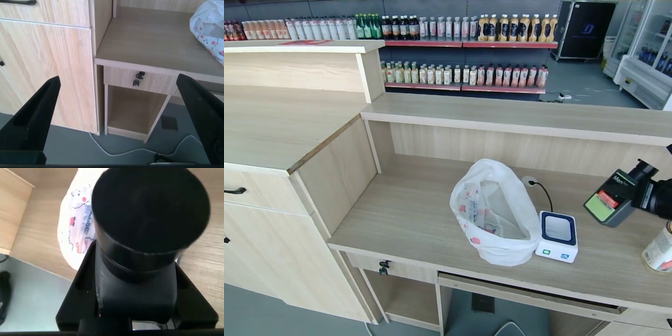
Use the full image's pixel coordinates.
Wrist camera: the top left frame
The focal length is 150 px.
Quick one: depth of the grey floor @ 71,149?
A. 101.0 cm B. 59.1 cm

A

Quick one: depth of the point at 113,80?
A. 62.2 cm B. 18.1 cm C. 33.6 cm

A

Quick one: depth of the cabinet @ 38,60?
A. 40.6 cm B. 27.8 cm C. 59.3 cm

C

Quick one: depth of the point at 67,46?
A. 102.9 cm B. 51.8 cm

B

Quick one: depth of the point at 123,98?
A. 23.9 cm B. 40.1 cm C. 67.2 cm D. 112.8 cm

D

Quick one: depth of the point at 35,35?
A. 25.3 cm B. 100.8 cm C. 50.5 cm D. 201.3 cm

C

